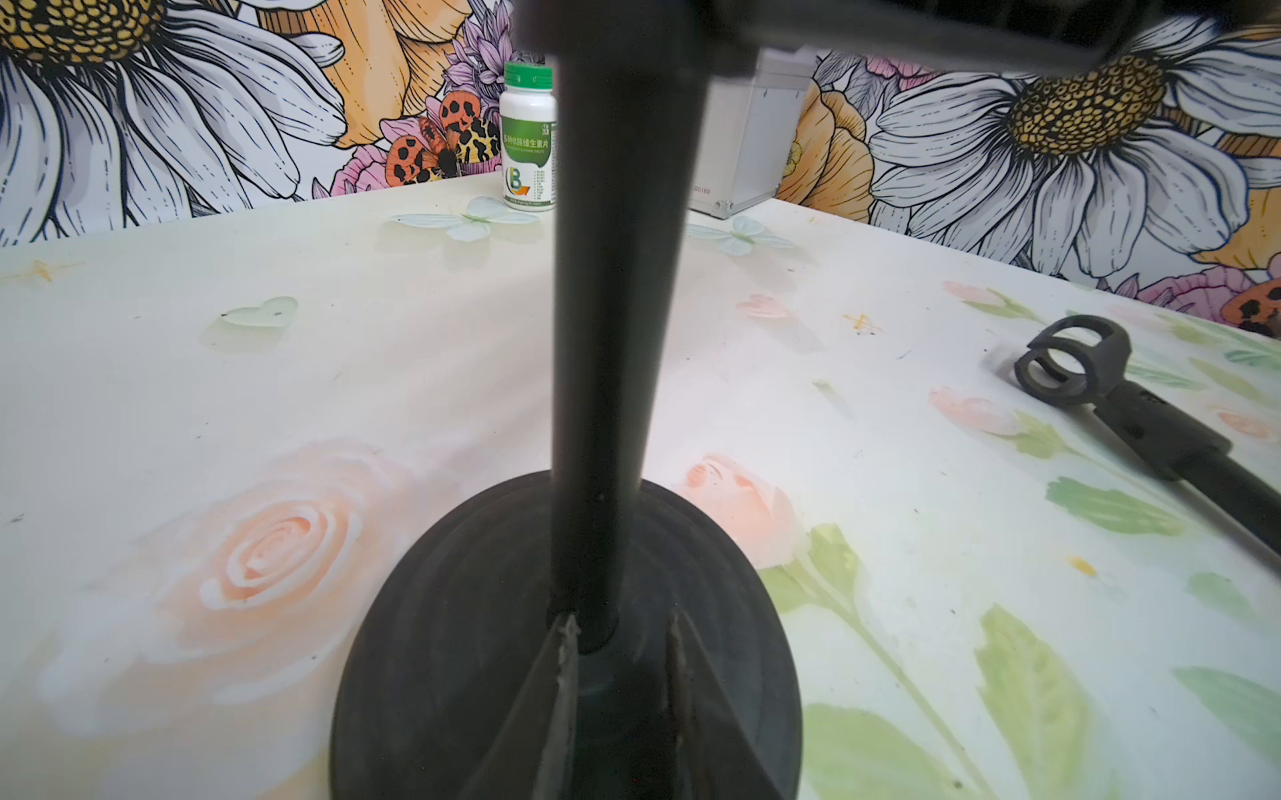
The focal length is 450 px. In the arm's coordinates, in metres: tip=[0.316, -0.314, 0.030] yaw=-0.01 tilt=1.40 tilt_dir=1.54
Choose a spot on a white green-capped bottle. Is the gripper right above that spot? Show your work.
White green-capped bottle: pixel (527, 139)
Going straight down, the gripper lands at: (619, 678)
Offset right in the image ≈ -0.090 m
Offset up in the image ≈ 0.386 m
Image right, in the arm's axes = (cos(yaw), sin(yaw)) = (cos(-0.01), sin(-0.01)) = (1.000, -0.010)
Image up, in the arm's axes = (-sin(yaw), cos(yaw)) = (0.010, 1.000)
Move = offset right × image right + offset up × image up = -0.090 × (1.000, -0.010) + 0.386 × (0.010, 1.000) = (-0.086, 0.387) m
Target = tip + move = (0.316, -0.314) + (-0.086, 0.387) = (0.230, 0.073) m
Distance to move = √((-0.086)² + 0.387²) = 0.396 m
Lined up (within 0.02 m)? 0.396 ≥ 0.02, so no
